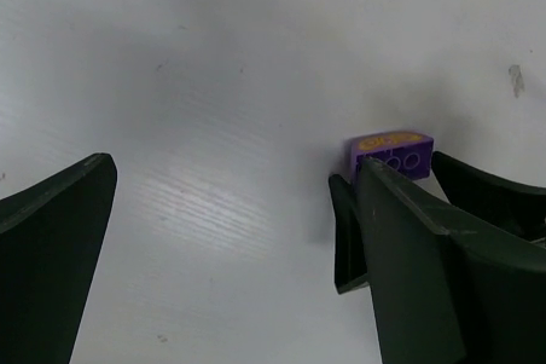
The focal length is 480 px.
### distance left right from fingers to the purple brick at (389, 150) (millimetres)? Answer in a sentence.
Seen from the wrist camera, the purple brick at (389, 150) is offset from the fingertips by 103 millimetres right.

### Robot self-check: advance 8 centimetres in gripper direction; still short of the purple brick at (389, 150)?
Yes

